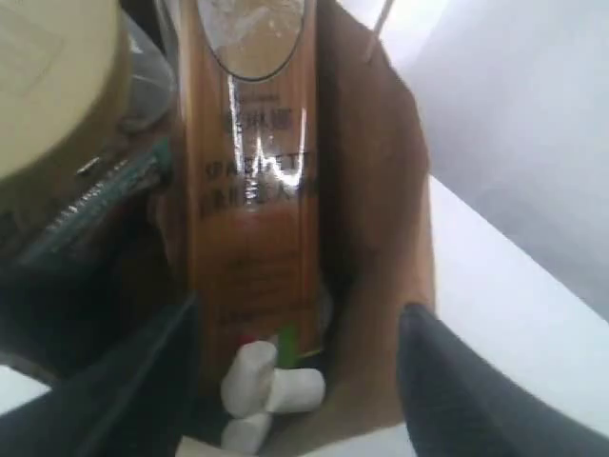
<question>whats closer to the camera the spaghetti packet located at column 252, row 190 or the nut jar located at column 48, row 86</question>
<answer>the nut jar</answer>
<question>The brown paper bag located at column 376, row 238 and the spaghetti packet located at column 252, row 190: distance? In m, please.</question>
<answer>0.069 meters</answer>
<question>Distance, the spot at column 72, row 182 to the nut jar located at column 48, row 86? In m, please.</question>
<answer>0.038 meters</answer>
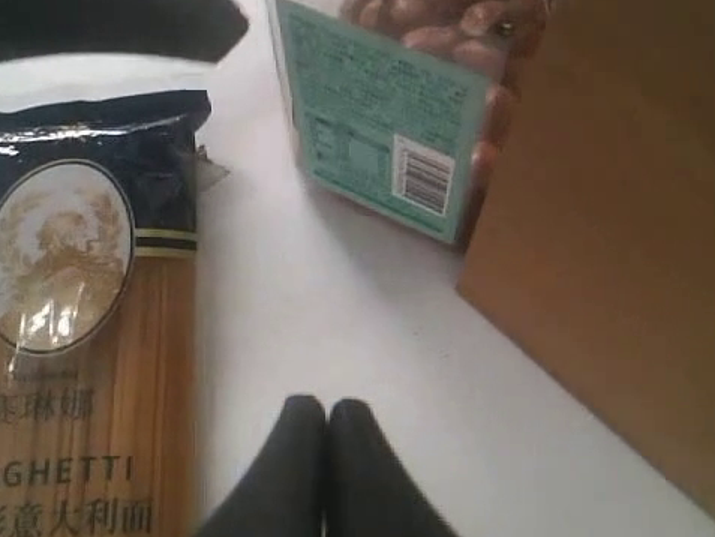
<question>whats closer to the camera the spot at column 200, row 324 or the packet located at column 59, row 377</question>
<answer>the packet located at column 59, row 377</answer>
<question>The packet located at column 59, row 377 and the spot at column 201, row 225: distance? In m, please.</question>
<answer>0.082 meters</answer>
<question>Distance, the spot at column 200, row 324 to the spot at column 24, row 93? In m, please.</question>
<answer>0.117 meters</answer>
